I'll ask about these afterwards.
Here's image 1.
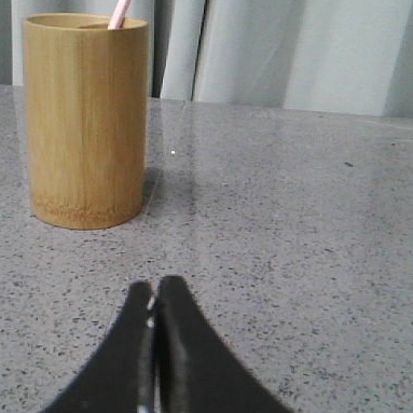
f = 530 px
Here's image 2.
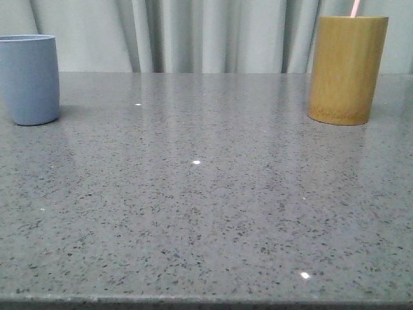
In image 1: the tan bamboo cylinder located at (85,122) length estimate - 14.8 cm
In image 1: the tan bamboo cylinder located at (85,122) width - 7.4 cm
